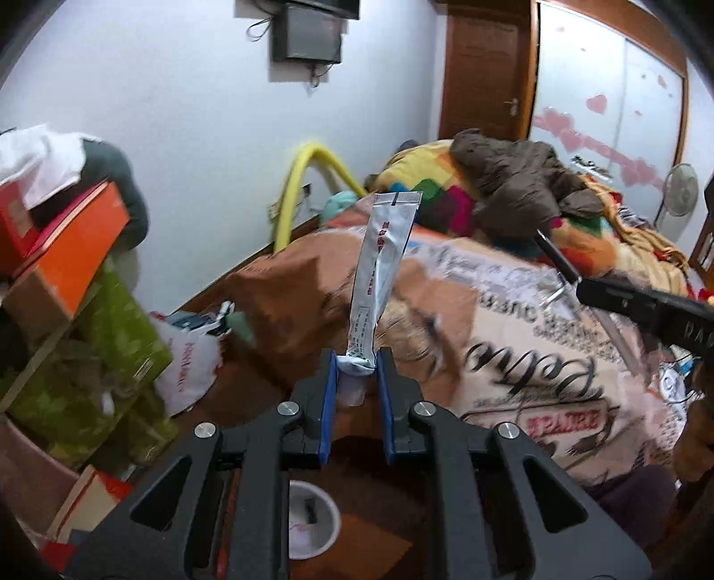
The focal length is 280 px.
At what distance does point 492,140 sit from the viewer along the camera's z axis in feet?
2.39

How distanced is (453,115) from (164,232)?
113.12 inches

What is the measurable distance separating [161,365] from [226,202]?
741 mm

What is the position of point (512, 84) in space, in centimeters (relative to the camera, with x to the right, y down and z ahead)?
(153.2, -201.4, 182.0)

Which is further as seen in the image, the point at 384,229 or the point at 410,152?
the point at 410,152

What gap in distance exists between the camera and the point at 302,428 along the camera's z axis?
0.07 metres

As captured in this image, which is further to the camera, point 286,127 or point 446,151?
point 286,127

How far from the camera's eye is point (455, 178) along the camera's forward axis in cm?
80.4

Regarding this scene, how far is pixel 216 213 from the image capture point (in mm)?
969

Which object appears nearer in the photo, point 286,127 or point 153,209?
point 153,209

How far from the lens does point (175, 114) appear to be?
621 mm

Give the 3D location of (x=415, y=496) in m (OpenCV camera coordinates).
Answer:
(0.155, 0.562, 0.566)

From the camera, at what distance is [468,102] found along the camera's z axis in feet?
7.25

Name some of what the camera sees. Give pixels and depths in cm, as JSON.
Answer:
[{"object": "white sachet", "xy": [379, 277], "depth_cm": 12.0}]

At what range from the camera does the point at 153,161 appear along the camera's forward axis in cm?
63.8

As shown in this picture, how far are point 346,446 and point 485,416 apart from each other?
0.48 metres

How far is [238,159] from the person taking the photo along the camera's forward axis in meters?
0.95

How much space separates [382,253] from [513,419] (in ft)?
1.28
